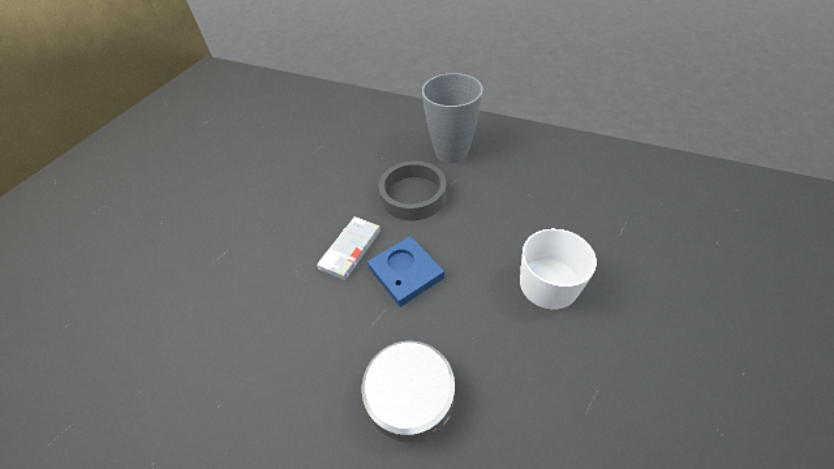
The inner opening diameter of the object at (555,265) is 71 millimetres.
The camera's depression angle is 50 deg.
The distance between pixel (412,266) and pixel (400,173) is 164 millimetres.
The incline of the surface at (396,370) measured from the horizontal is 0 deg.
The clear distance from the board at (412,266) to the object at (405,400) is 55 millimetres.
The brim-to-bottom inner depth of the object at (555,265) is 49 millimetres.
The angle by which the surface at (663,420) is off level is 0 deg.
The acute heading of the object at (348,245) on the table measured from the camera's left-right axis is 63 deg.
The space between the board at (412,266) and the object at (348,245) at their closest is 16 millimetres.
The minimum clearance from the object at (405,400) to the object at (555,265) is 120 millimetres.
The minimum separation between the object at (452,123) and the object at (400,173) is 31 millimetres.
